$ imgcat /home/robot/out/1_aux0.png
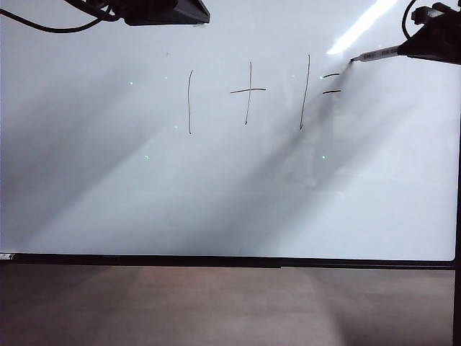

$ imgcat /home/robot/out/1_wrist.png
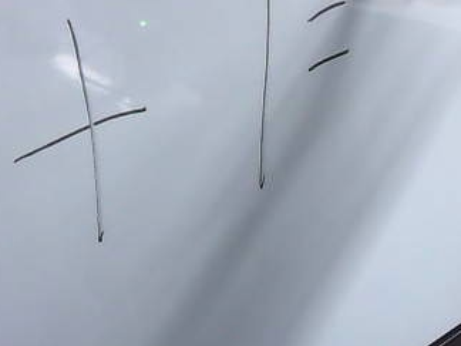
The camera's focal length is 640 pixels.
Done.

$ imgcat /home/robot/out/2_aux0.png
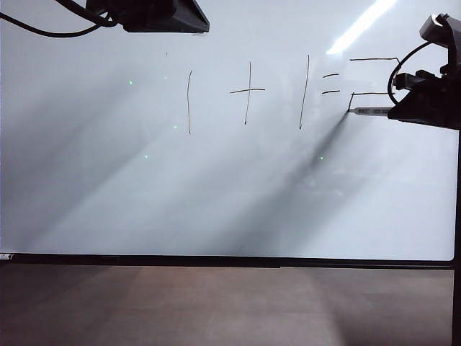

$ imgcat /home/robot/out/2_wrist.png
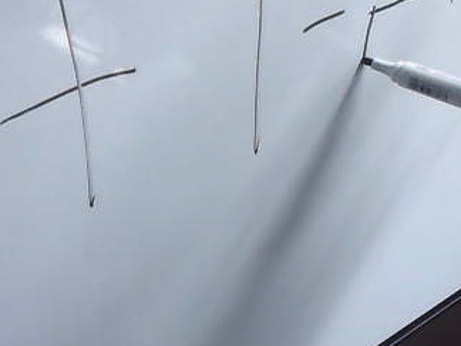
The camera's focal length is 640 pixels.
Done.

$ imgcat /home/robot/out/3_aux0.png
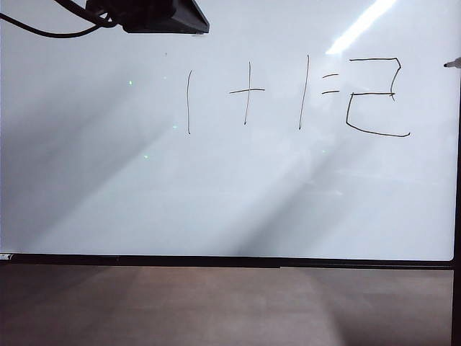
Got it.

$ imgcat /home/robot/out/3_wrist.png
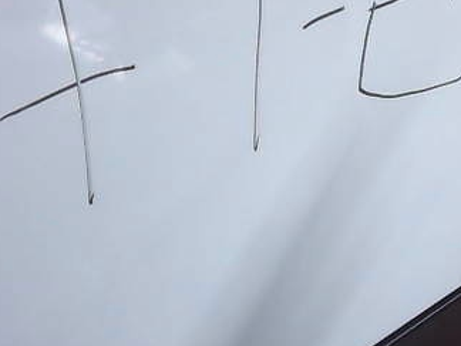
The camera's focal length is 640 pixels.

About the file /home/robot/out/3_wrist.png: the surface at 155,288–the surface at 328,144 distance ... 13.3 centimetres
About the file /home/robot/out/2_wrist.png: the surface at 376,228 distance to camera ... 46.0 centimetres
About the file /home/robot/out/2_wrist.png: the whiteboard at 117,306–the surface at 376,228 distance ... 20.1 centimetres
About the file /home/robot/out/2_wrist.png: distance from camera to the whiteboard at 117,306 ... 34.9 centimetres
